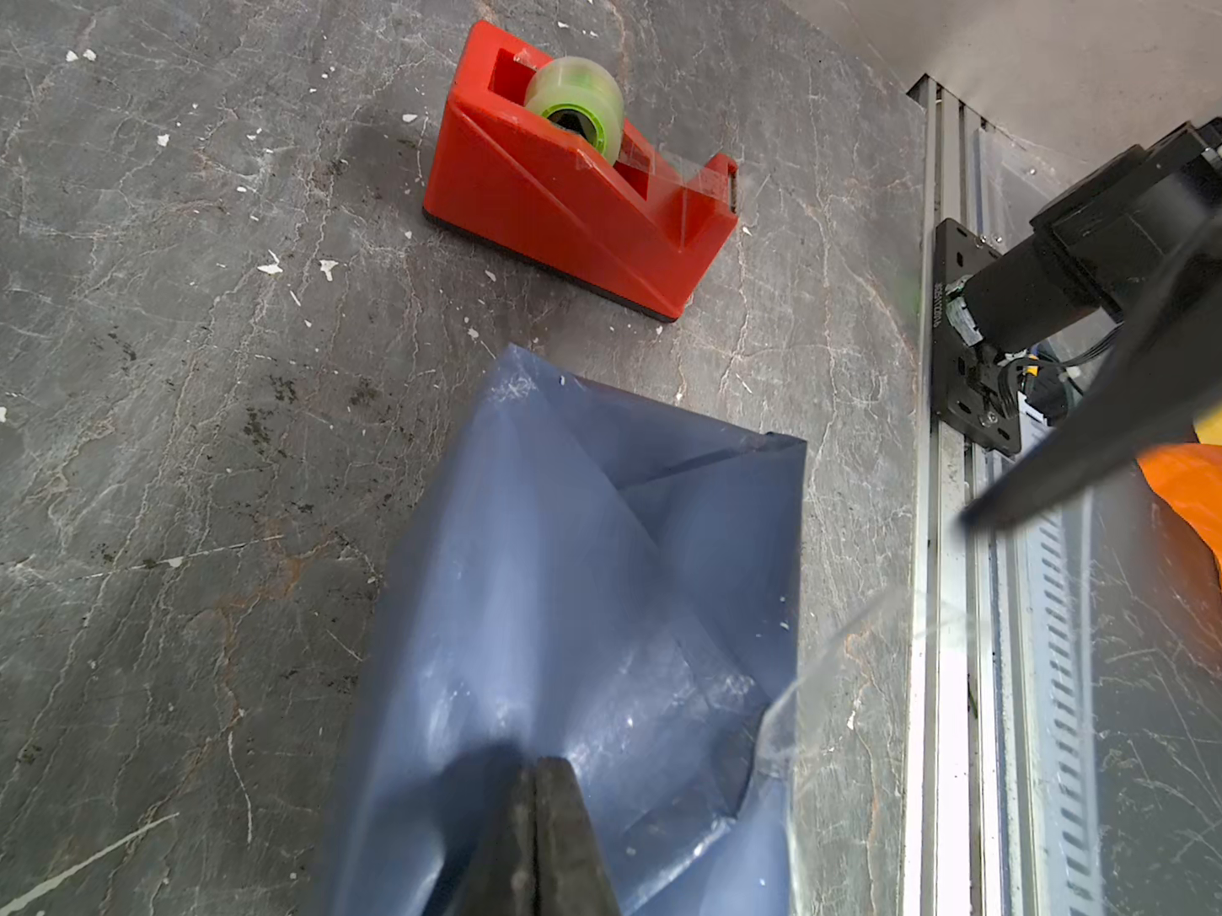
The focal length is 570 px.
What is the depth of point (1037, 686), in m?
0.328
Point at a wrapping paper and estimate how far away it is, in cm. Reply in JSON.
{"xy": [567, 560], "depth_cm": 10.2}
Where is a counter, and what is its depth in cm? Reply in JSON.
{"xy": [78, 437], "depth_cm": 20.3}
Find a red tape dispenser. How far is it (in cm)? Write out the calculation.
Location: (567, 211)
Endpoints: (444, 109), (729, 236)
Apparent size = sqrt((729 - 444)**2 + (236 - 109)**2) = 312 px
Real size ~ 14.3 cm
Depth = focal length * real size / apparent size = 570 * 14.3 / 312 = 26.1 cm
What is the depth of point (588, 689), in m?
0.095
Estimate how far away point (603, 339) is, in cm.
30.4
